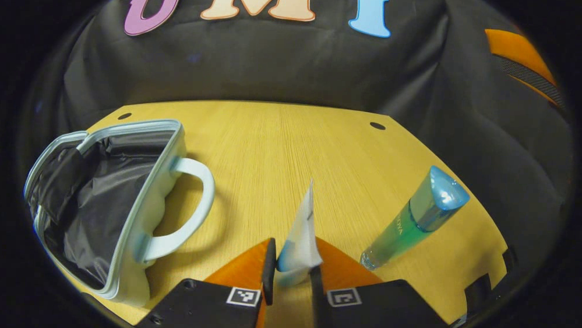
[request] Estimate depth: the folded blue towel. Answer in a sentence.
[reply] I don't see the folded blue towel anywhere in the frame.
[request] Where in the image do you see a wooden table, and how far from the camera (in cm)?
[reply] (284, 143), 38 cm
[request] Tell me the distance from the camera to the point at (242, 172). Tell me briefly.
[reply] 29 cm from the camera.
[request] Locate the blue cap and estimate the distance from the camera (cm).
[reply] (419, 216), 10 cm
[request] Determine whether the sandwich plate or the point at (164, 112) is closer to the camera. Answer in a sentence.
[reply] No sandwich plate in view, so I can't say.
